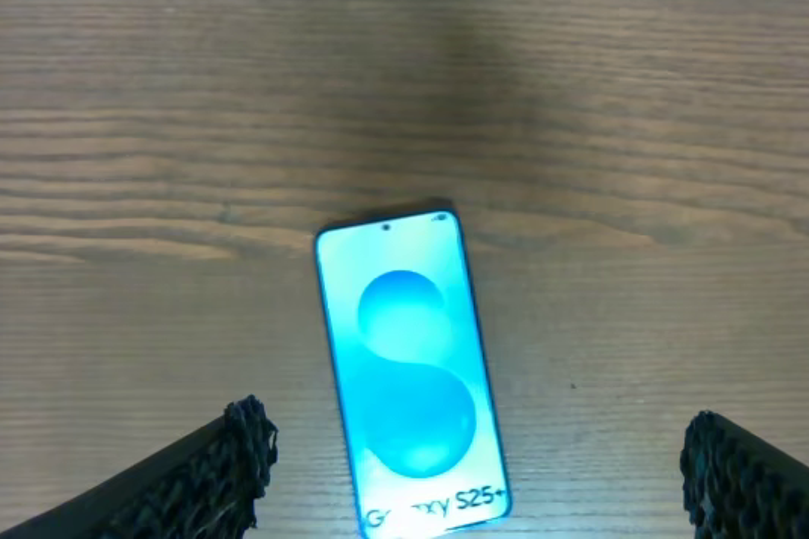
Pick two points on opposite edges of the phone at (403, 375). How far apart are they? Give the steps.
Physical size: about 7.2 cm
Endpoints: (338, 387), (484, 362)
Apparent size = sqrt((484 - 338)^2 + (387 - 362)^2) = 148 px
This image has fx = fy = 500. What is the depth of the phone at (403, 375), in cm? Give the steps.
Distance from the camera = focal length * physical size / apparent size = 500 * 7.2 / 148 = 24.3 cm
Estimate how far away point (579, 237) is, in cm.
26.4
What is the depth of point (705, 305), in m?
0.265
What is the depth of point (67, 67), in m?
0.257
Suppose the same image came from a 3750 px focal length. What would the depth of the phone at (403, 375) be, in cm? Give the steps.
Distance from the camera = focal length * physical size / apparent size = 3750 * 7.2 / 148 = 182.4 cm
